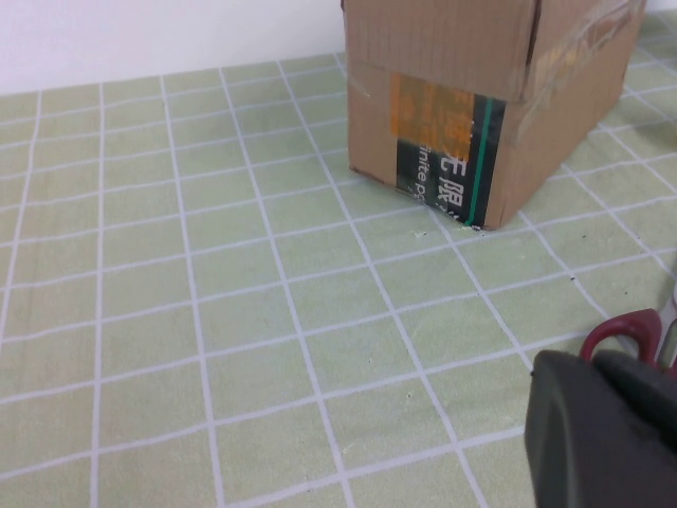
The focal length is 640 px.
**Question:** I want the one farther from the camera, the scissors handle at [634, 330] or the point at [333, 266]. Answer in a sentence.
**Answer:** The point at [333, 266] is further.

**Question:** Can you tell how far the point at [40, 200] is from the camera? I need it in centimetres. Answer in a sentence.
**Answer:** I'd estimate 41 cm.

**Question:** Find the distance between the scissors handle at [634, 330] and the point at [319, 413]. I need it in centimetres. Tell me briefly.
**Answer:** Somewhere around 15 cm.

